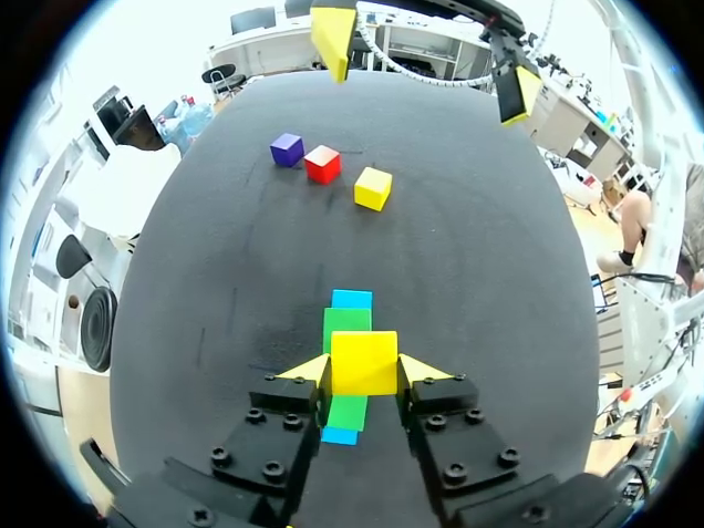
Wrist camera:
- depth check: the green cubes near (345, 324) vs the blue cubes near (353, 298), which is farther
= blue cubes
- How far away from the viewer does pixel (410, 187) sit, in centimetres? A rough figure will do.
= 26
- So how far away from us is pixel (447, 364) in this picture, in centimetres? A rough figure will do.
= 18
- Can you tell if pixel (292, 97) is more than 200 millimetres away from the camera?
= yes
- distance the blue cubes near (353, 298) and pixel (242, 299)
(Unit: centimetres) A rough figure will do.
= 11
